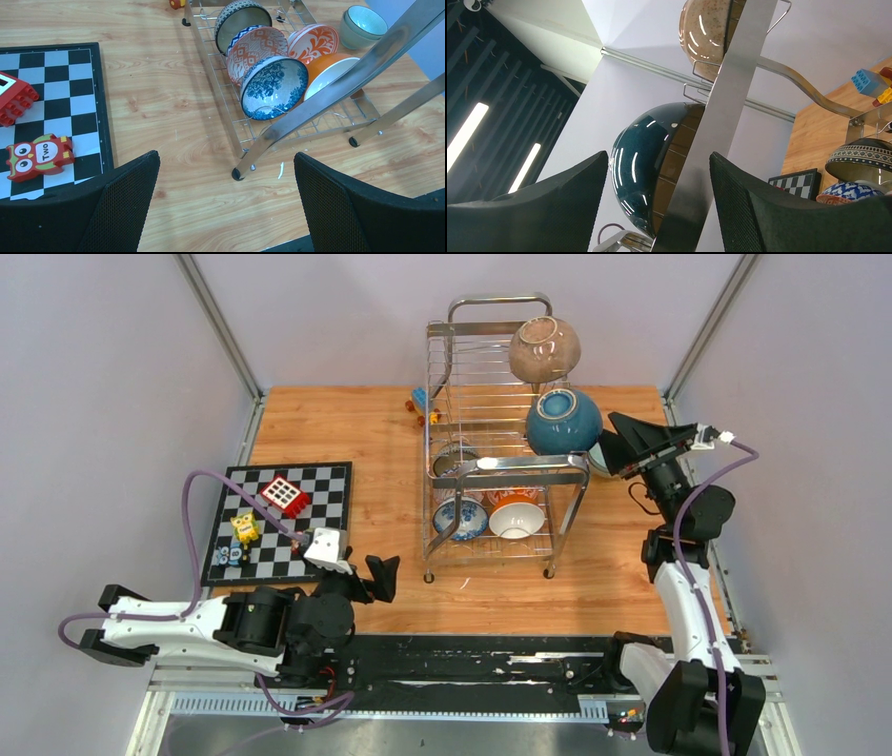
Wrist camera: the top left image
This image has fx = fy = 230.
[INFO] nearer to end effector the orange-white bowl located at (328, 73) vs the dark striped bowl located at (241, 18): The orange-white bowl
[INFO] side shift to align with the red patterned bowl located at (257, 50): 4.9cm to the right
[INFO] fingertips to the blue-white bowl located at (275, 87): 29.2cm
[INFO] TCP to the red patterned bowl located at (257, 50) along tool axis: 27.5cm
